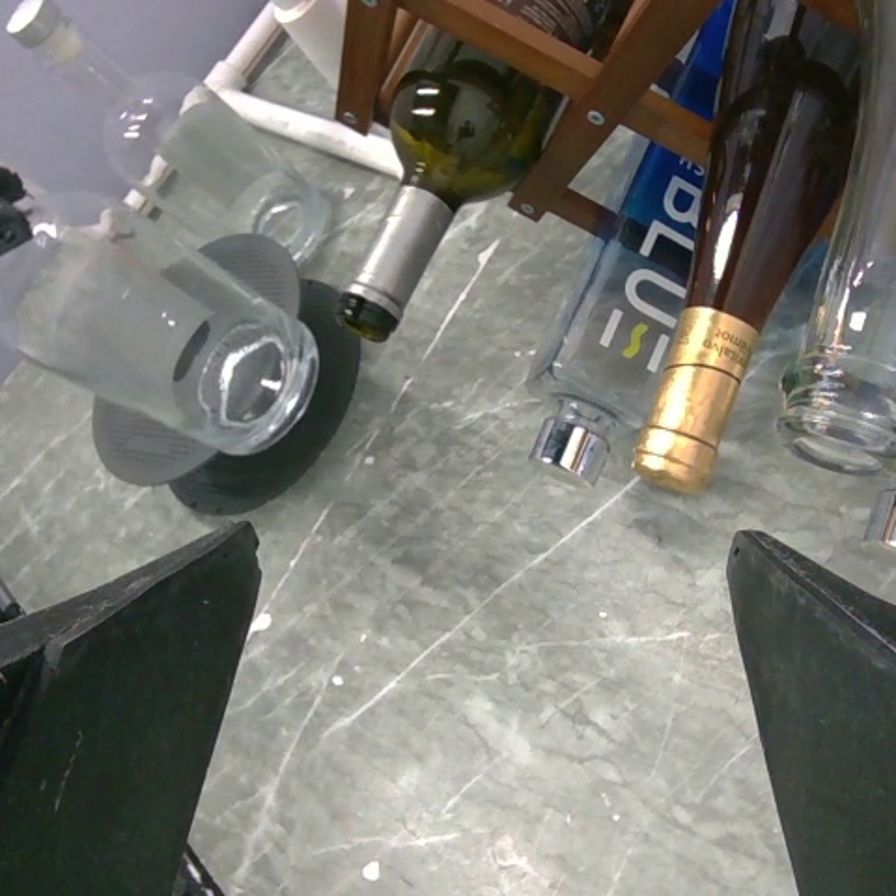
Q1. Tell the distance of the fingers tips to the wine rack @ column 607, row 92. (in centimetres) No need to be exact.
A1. 24 cm

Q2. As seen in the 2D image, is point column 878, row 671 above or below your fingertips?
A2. below

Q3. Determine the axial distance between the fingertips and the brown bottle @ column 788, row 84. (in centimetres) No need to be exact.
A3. 21 cm

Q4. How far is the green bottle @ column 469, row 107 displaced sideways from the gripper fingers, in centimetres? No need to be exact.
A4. left by 2 cm

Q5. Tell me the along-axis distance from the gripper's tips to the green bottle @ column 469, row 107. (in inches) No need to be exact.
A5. 11 in

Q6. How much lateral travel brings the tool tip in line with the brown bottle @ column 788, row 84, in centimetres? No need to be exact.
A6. right by 10 cm

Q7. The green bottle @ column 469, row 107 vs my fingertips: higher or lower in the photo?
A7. higher

